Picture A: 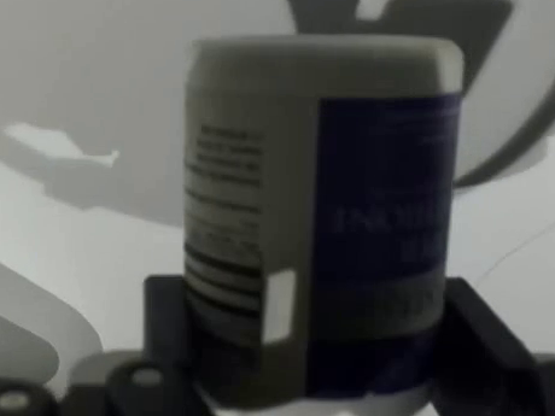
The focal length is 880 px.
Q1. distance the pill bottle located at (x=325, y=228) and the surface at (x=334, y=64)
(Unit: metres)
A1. 0.024

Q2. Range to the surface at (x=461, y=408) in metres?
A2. 0.154

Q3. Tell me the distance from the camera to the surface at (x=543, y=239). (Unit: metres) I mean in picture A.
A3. 0.285

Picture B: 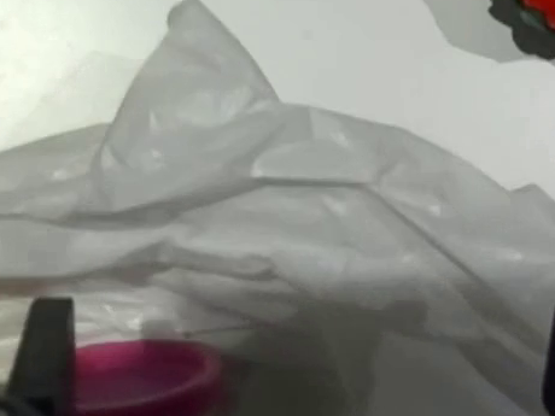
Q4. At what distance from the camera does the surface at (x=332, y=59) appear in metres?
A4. 0.246

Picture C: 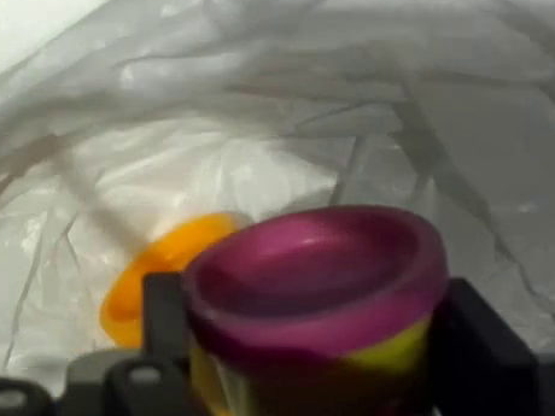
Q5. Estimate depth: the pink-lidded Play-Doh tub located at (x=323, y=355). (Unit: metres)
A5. 0.142

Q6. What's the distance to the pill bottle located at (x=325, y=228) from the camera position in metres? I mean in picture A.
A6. 0.131

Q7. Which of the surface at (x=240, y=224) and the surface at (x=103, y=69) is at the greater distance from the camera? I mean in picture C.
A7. surface at (x=240, y=224)

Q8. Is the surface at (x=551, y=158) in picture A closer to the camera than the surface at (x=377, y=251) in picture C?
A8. no

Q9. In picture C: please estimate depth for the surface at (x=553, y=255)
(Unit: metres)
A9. 0.284

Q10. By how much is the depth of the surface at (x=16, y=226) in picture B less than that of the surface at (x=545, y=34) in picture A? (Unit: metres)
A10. 0.038

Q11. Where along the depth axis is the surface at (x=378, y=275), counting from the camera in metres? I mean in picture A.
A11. 0.134

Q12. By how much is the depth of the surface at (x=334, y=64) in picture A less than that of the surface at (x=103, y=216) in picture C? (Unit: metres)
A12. 0.156

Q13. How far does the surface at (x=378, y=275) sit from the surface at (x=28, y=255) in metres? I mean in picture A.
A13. 0.179

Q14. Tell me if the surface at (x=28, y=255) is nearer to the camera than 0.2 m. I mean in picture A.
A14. no

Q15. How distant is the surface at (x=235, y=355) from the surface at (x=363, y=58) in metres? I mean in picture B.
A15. 0.088

